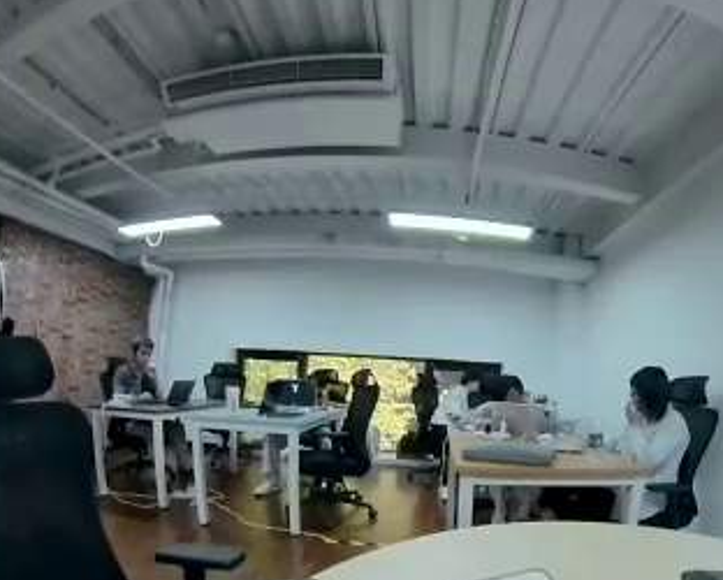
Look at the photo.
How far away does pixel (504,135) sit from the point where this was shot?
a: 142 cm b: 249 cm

b

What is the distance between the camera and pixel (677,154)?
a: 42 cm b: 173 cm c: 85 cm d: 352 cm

b

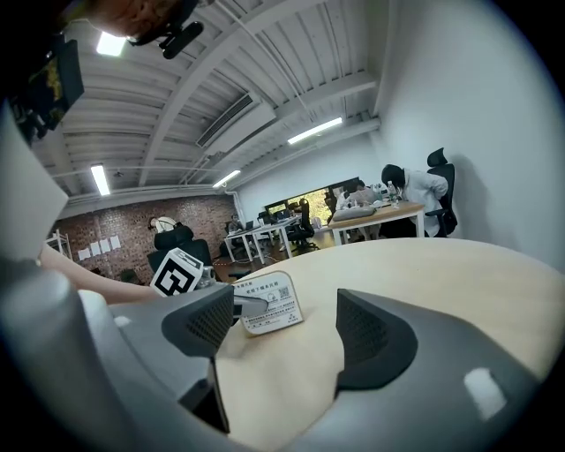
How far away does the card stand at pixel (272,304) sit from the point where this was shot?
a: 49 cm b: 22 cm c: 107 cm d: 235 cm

b

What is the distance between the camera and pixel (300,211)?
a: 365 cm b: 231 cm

a

